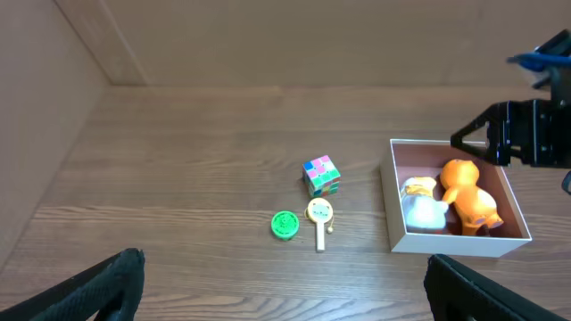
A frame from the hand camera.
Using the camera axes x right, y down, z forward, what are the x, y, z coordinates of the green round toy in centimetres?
[-0.5, 11.2, 54.5]
